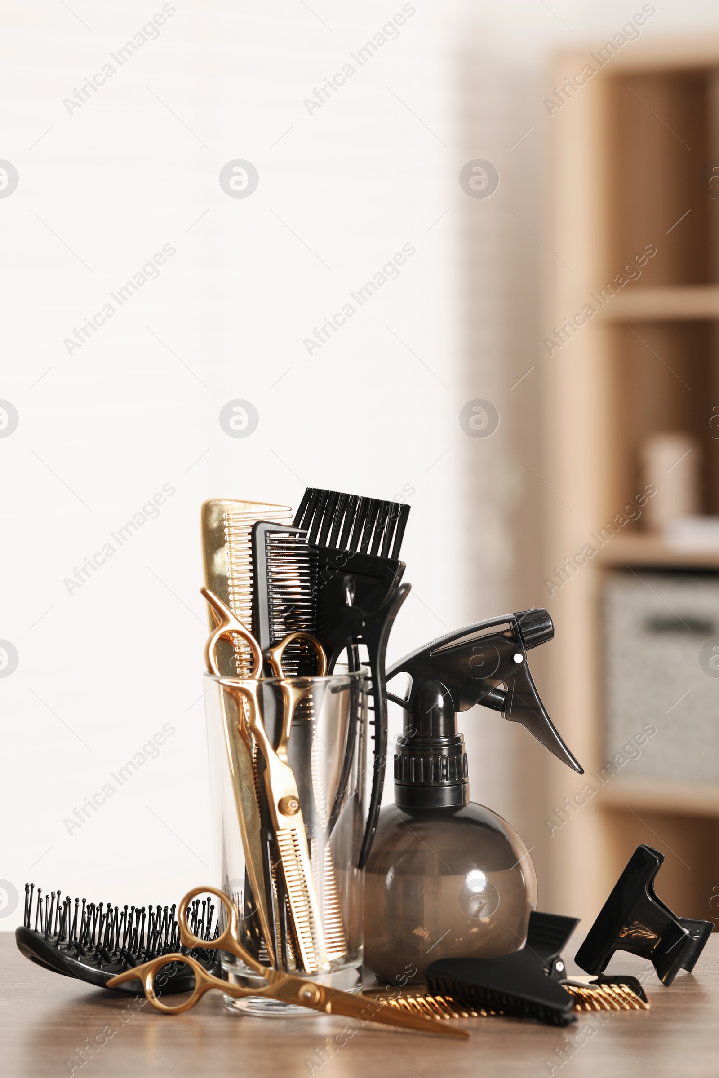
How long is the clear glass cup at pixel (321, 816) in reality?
roughly 0.141 m
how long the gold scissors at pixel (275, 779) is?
roughly 0.165 m
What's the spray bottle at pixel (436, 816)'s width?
roughly 0.082 m
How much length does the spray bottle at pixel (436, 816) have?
roughly 0.162 m
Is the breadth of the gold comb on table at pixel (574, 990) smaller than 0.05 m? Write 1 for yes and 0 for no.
1
